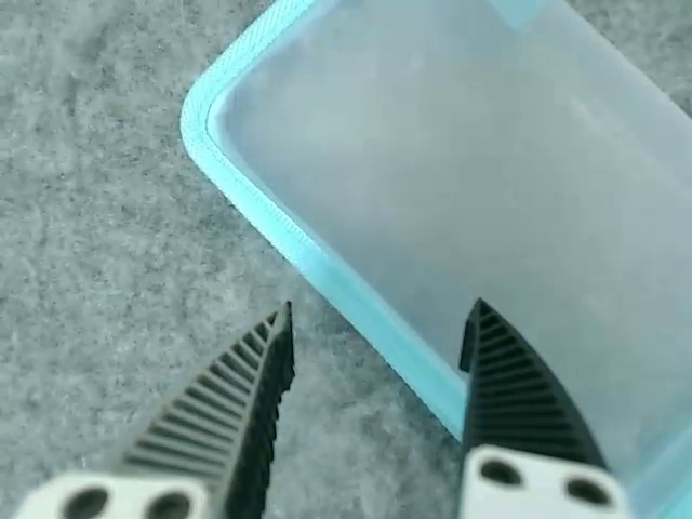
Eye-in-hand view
The z-distance from the camera to point [507, 266] is 16.5 cm.
Point [453, 165] has a depth from the camera of 16.8 cm.
Measured point to point, point [507, 266] and point [76, 289] are 14.6 cm apart.
From the viewpoint of this photo, point [94, 42] is 17.0 cm away.
From the lens, point [116, 117] is about 16.8 cm away.
